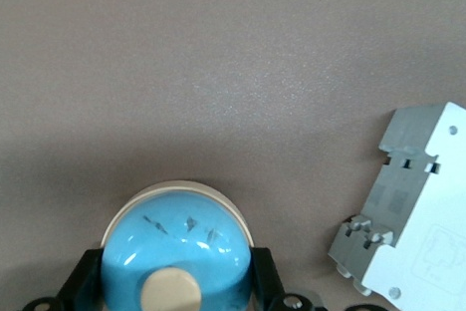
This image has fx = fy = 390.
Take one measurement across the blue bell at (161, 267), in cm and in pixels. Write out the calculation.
Real size ≈ 5.3 cm
Edges: (101, 265), (248, 271)
Apparent size = √((248 − 101)² + (271 − 265)²) = 147 px
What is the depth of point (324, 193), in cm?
17.0
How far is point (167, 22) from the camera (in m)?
0.170
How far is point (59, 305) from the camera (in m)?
0.114
